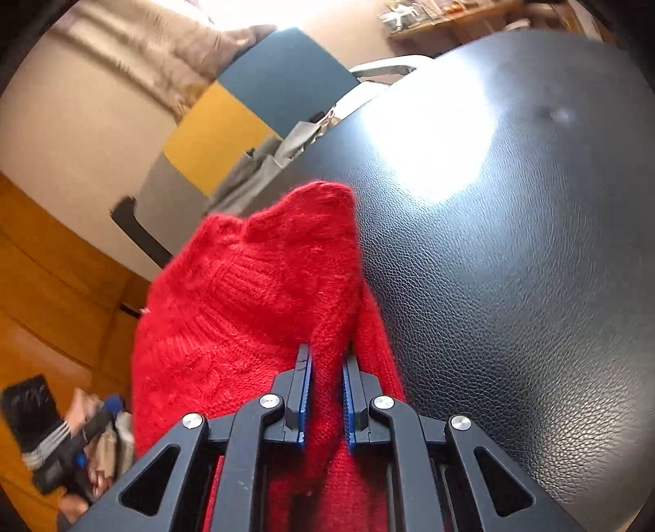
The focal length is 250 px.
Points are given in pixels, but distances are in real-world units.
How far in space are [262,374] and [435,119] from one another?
304 mm

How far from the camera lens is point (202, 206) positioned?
0.95 m

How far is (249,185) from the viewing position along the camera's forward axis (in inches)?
31.70

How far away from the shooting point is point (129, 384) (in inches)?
36.89

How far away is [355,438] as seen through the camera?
68 millimetres

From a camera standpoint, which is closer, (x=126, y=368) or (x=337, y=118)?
(x=337, y=118)

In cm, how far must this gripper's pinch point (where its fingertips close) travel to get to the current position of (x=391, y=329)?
4.8

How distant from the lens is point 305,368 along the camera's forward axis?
99mm

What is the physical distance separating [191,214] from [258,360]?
107.5cm

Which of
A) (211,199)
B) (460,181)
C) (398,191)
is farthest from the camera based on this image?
(211,199)

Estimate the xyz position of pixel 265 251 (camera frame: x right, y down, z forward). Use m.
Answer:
(-0.039, -0.022, 0.158)

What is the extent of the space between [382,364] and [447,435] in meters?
0.06

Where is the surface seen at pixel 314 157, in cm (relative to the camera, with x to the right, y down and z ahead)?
(-2.1, -21.9, 39.3)

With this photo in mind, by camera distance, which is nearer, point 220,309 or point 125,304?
point 220,309

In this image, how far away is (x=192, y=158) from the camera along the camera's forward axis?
836mm

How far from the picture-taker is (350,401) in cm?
8.4

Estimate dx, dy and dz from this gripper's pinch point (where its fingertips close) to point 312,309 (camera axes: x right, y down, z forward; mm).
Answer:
(-8, -24, 2)

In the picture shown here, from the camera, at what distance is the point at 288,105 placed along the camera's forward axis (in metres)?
0.76

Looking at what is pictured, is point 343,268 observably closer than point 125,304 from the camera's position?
Yes

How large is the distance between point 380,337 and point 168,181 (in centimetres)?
115.5

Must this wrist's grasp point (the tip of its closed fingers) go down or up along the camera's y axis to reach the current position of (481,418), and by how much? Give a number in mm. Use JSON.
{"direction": "down", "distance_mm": 28}

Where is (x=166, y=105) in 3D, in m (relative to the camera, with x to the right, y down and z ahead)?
(-0.786, -0.885, 0.808)

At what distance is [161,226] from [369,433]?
4.200ft

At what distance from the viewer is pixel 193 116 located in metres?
0.75

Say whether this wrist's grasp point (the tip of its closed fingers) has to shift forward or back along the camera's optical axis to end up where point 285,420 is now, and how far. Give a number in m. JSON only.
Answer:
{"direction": "back", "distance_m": 0.055}

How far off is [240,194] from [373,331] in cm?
83.3

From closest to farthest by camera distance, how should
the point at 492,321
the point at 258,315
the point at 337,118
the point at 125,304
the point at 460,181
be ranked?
the point at 492,321 → the point at 258,315 → the point at 460,181 → the point at 337,118 → the point at 125,304
